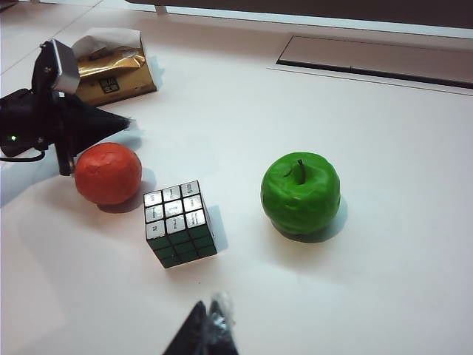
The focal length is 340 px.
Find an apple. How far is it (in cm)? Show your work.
Pixel: (301, 183)
Edges: (278, 159), (324, 227)
Size in the image = √((324 - 278)² + (227 - 159)²) = 82 px
Physical size ≈ 7.9 cm
Distance = focal length · physical size / size in the image = 340 · 7.9 / 82 = 32.8 cm
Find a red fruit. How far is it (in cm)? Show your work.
Pixel: (107, 173)
Edges: (108, 143), (108, 204)
Size in the image = 204 - 143 = 61 px
Physical size ≈ 6.9 cm
Distance = focal length · physical size / size in the image = 340 · 6.9 / 61 = 38.5 cm
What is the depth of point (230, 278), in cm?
33.3
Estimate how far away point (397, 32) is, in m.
0.578
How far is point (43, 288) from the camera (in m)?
0.351
